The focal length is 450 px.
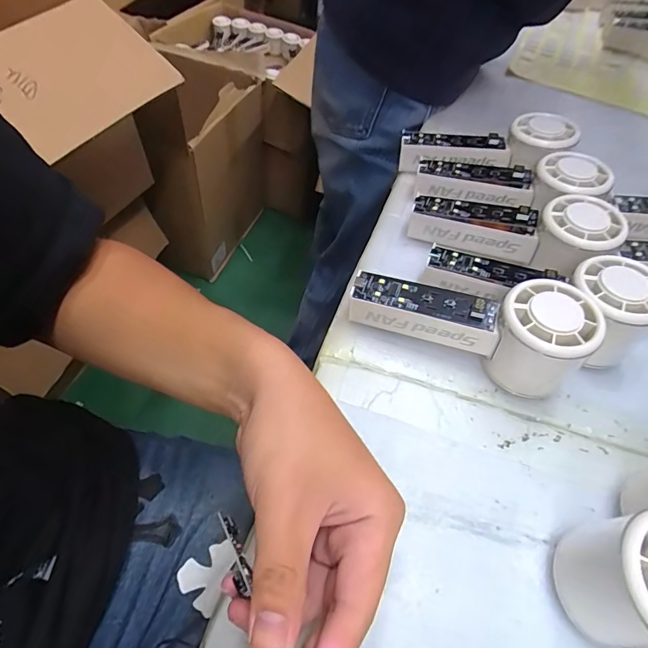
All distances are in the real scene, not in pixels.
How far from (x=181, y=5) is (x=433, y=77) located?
117.2cm

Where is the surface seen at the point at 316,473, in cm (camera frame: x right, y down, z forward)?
(-0.3, 6.4, 19.1)

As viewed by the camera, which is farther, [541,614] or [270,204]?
[270,204]

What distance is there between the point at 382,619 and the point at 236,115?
3.853ft

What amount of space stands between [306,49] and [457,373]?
135.7 cm

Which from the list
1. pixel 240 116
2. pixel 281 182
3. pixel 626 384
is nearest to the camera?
pixel 626 384

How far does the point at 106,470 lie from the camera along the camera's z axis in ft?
1.263

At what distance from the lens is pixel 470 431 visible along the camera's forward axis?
28.1 centimetres

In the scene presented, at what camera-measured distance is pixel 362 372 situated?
0.301 meters

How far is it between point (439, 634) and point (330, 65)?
0.550m

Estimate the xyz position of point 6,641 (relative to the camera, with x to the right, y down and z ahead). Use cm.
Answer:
(-21.1, 21.1, 29.6)

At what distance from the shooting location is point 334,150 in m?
0.590

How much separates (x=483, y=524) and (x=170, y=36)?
1.427m

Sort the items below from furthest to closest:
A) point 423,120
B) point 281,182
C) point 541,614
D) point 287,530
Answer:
point 281,182, point 423,120, point 541,614, point 287,530

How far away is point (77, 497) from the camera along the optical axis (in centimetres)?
35.7

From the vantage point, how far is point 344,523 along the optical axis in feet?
0.632

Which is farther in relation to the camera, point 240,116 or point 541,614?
point 240,116

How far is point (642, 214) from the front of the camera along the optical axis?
38.5 cm

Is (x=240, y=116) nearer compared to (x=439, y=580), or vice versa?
(x=439, y=580)

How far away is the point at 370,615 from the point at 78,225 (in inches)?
11.17

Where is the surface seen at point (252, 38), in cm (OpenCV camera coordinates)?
(-21.7, -86.7, 135.6)

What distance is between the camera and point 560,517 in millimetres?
255

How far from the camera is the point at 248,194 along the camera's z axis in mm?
1384
